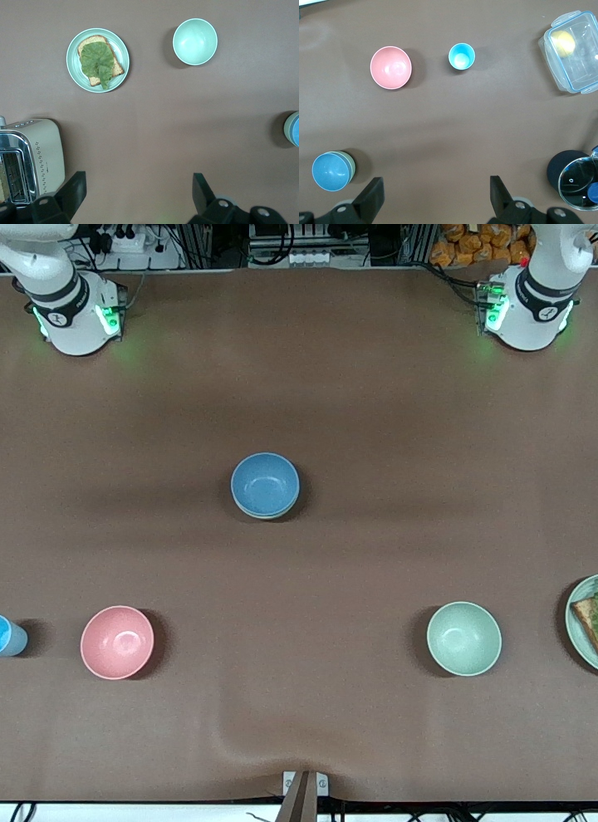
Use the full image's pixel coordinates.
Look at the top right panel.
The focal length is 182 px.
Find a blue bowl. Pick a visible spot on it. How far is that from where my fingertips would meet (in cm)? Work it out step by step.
Where the fingertips would meet: pixel (437, 178), depth ≈ 16.4 cm
Blue bowl: pixel (330, 171), depth ≈ 64.3 cm
Forward = object depth - fingertip depth = 64.3 - 16.4 = 47.9 cm
Right of the fingertips ≈ -41.7 cm
Down from the fingertips ≈ 15.3 cm
Distance = sqrt(forward^2 + right^2 + down^2) = sqrt(47.9^2 + (-41.7)^2 + 15.3^2) = 65.3 cm
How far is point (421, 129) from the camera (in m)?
0.638
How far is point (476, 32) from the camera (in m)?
0.590
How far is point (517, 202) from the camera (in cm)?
10.8
